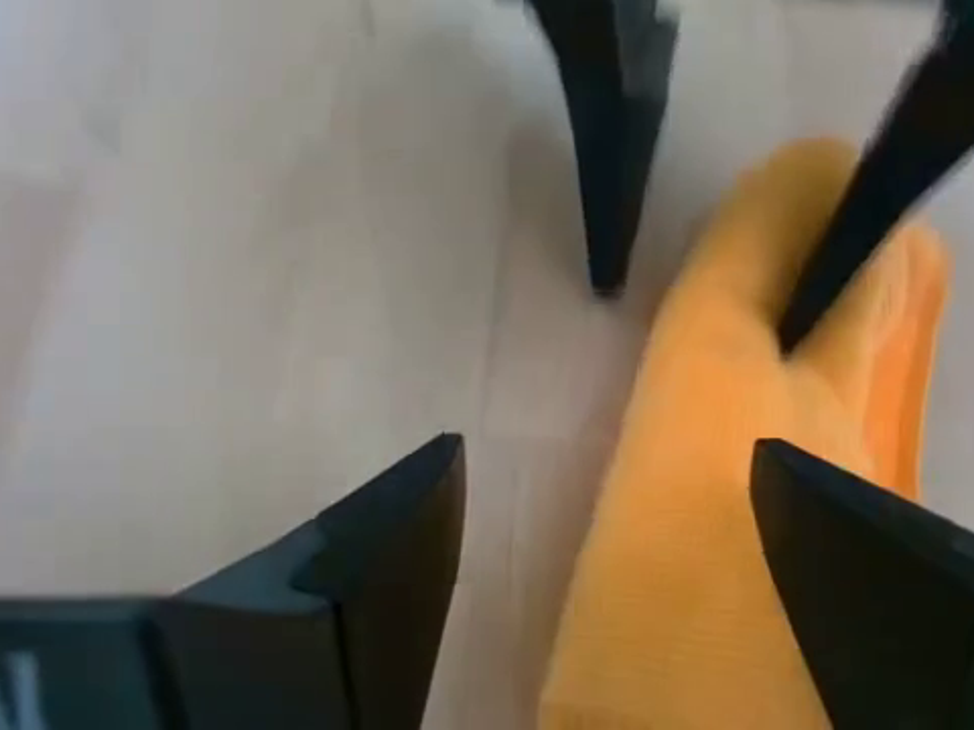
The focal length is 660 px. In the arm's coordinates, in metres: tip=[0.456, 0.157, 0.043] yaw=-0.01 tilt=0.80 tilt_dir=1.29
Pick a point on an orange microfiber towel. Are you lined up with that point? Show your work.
Orange microfiber towel: pixel (674, 658)
Spot straight below the gripper: (531, 528)
Error right in the image ≈ 0.025 m
Error up in the image ≈ -0.028 m
Image right, in the arm's axes = (cos(yaw), sin(yaw)) = (cos(-0.01), sin(-0.01)) = (1.000, -0.010)
Image up, in the arm's axes = (-sin(yaw), cos(yaw)) = (0.010, 1.000)
Move = error right × image right + error up × image up = 0.025 × (1.000, -0.010) + (-0.028) × (0.010, 1.000) = (0.025, -0.028) m
Goal = tip + move = (0.456, 0.157) + (0.025, -0.028) = (0.481, 0.129) m
Distance to move = √(0.025² + (-0.028)²) = 0.038 m
Lined up (within 0.02 m)? 0.038 ≥ 0.02, so no
